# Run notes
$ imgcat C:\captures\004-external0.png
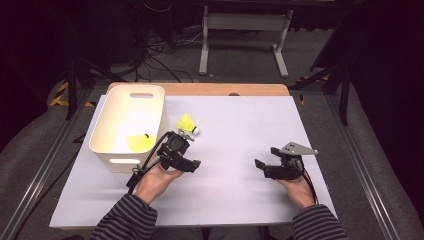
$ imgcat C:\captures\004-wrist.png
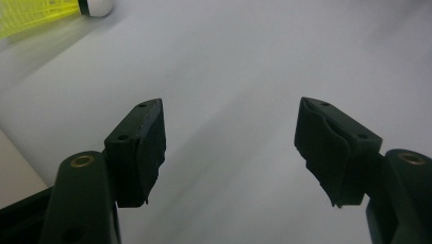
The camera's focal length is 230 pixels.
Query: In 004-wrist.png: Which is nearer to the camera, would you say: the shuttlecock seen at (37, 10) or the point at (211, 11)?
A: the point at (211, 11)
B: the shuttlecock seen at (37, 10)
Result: B
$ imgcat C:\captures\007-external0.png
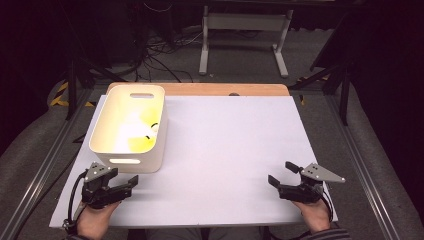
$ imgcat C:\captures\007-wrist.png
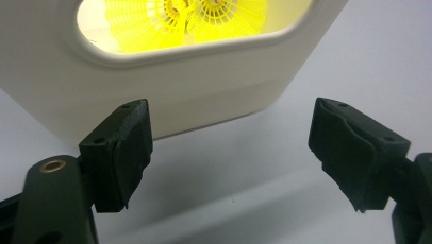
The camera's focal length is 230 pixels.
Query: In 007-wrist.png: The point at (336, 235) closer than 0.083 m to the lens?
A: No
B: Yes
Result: A
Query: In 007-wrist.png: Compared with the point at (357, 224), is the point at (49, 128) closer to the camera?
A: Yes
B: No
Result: A
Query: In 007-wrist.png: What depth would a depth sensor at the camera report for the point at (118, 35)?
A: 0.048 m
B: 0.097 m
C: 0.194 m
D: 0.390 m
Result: C
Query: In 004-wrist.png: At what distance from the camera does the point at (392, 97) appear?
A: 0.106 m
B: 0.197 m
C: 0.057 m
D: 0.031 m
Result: B
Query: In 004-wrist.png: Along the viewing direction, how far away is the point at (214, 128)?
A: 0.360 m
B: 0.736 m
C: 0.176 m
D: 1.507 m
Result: C
